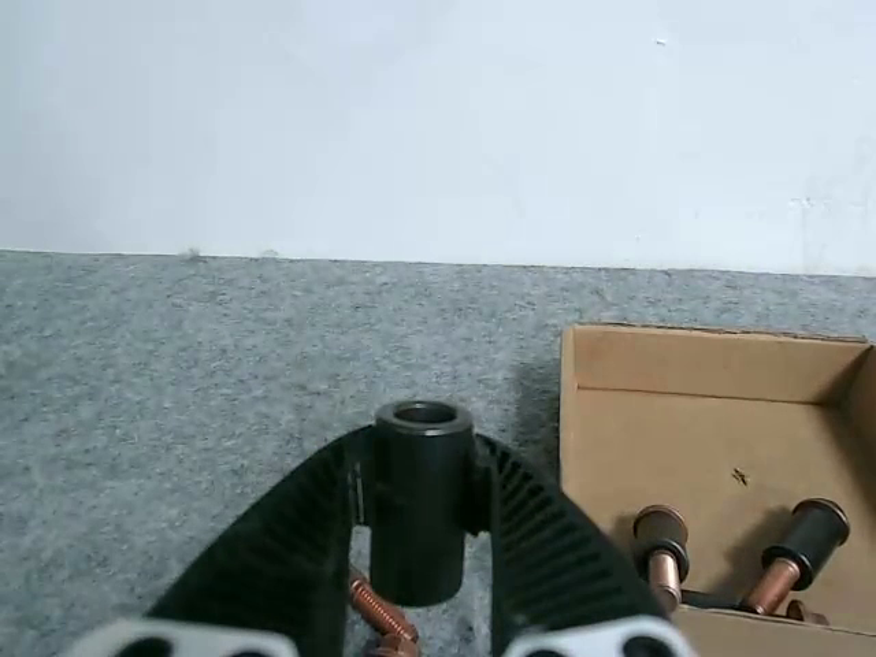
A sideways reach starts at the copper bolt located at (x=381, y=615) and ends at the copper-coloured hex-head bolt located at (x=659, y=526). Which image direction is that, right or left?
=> Right
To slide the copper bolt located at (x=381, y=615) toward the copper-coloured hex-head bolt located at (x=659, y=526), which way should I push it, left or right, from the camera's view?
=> Right
